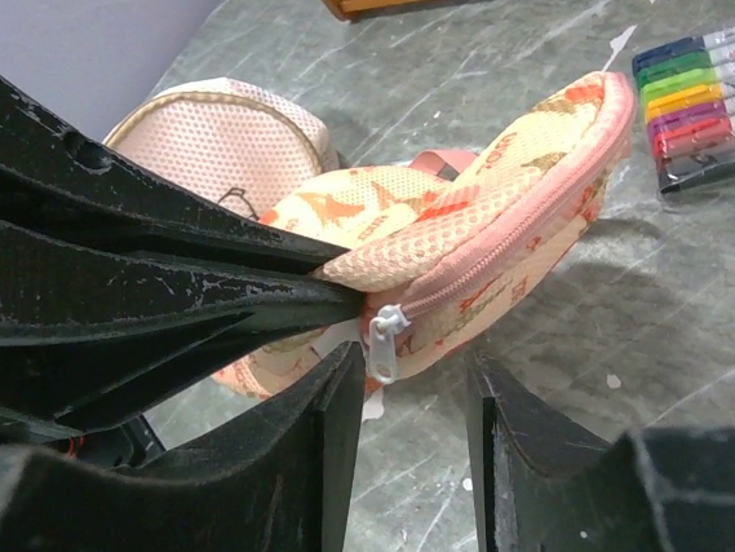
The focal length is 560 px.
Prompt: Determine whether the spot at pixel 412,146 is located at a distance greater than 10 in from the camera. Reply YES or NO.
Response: YES

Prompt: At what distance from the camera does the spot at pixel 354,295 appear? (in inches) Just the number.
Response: 6.2

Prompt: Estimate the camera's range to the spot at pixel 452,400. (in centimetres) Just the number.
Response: 32.1

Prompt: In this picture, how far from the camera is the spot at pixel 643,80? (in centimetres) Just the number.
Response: 31.7

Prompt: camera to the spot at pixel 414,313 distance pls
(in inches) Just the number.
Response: 5.5

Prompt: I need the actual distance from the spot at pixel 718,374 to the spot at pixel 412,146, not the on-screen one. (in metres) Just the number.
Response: 0.260

